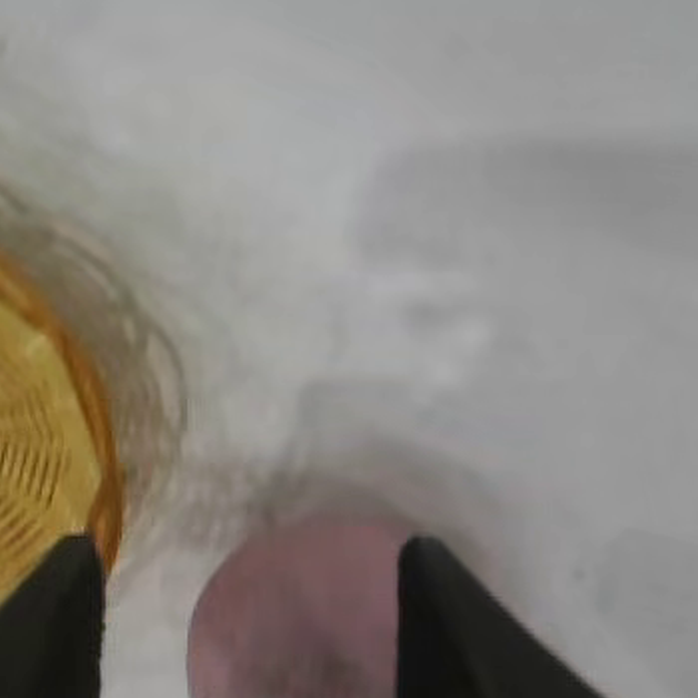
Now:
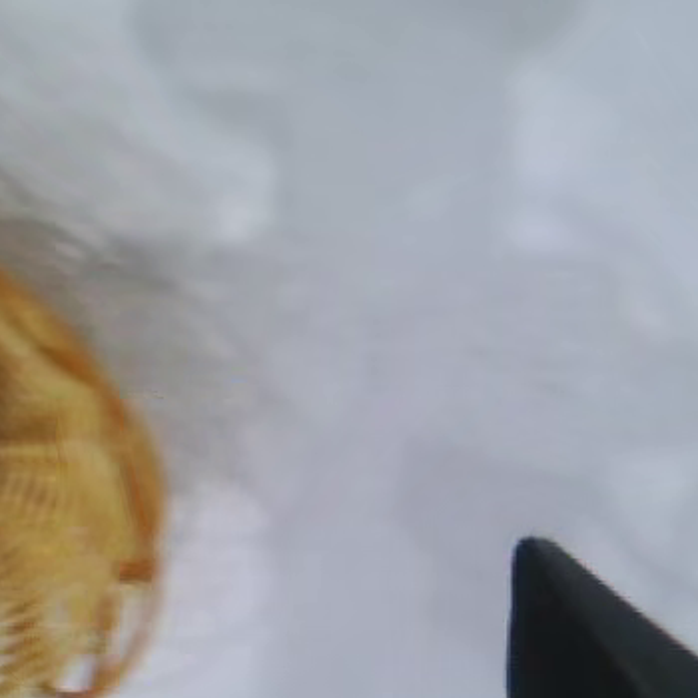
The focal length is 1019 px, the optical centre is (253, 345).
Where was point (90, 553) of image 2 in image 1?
[67, 514]
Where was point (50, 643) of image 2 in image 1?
hidden
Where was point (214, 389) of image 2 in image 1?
[192, 371]
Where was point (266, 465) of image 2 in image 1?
[241, 443]
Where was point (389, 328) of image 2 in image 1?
[347, 301]
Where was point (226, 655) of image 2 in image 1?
hidden
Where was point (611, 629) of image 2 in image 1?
on the gripper
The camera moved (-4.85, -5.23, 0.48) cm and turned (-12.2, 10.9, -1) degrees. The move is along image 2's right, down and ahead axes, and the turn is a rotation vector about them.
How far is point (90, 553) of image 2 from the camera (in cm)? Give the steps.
Same point in image 1: (67, 514)
Lens distortion: small
Without the rotation = (67, 514) rotated by (12.2, -10.9, 1) degrees = (-141, 293)
Disparity in y = 293 - 553 = -260 px
Pixels from centre = 293 - 345 = -52 px
Depth = (focal length · move down - pixels from centre · move ahead) / disparity = (1019 · (-5.23) - (-52) · 0.48) / (-260) = (-5329.37 - (-24.96)) / (-260) = -5304.41 / (-260) = 20.4 cm
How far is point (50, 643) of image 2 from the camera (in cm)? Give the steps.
Same point in image 1: hidden, so can't triangulate
Depth ≈ 21.5 cm
